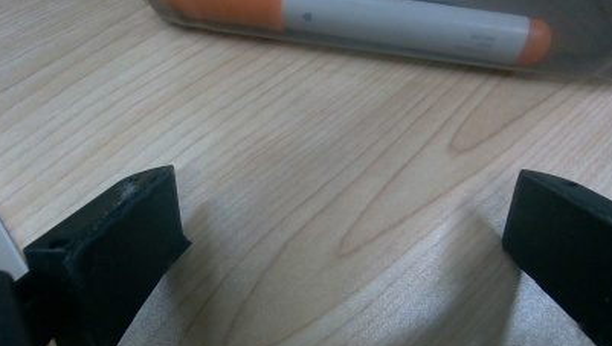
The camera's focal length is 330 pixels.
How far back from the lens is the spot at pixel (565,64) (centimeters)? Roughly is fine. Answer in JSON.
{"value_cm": 11}

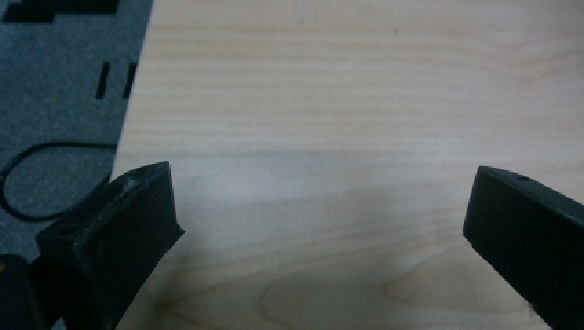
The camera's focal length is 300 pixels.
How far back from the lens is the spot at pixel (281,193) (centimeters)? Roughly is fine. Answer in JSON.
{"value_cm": 12}

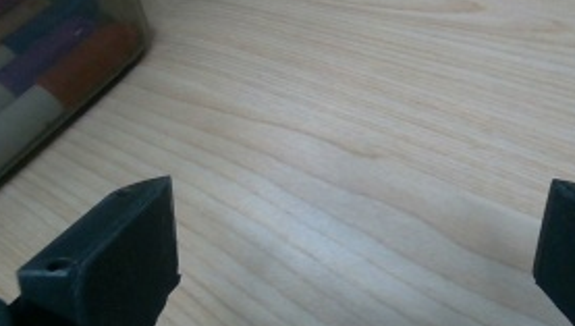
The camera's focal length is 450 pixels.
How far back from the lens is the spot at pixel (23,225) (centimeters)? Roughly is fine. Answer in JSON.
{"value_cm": 17}

